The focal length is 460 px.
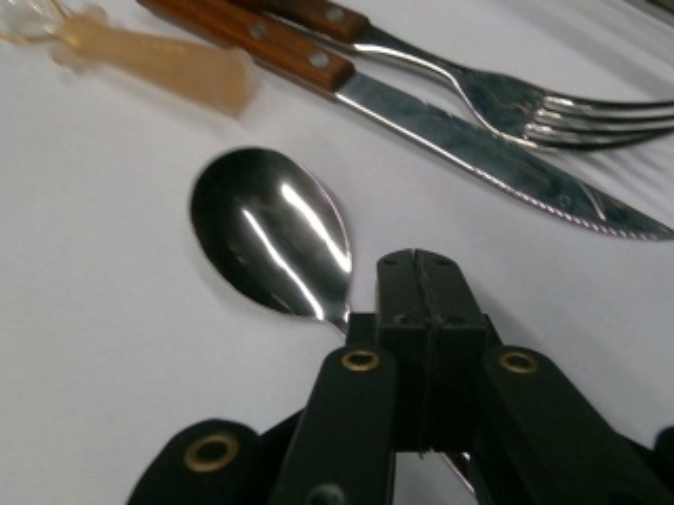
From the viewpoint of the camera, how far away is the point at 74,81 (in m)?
0.176

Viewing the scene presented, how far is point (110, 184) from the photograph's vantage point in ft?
0.496

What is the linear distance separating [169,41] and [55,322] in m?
0.096

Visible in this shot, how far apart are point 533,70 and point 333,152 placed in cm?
7.1

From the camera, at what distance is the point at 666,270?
0.360 ft

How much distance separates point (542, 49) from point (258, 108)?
97mm

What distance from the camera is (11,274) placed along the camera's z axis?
142 millimetres

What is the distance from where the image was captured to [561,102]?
0.443ft

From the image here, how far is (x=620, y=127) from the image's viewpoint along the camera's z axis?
0.128m

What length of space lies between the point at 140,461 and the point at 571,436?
10.0cm

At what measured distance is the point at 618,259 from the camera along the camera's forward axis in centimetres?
11.3

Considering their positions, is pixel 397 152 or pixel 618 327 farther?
pixel 397 152

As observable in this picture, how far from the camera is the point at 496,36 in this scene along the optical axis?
15.3 cm

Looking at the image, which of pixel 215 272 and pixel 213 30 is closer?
pixel 215 272

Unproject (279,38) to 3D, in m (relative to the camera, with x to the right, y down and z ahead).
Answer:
(-0.019, -0.072, 0.155)

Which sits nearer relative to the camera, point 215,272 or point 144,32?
point 215,272

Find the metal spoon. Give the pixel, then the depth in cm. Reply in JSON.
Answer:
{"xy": [272, 232], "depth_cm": 12.0}

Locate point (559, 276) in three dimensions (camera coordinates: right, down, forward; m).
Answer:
(0.057, 0.006, 0.114)
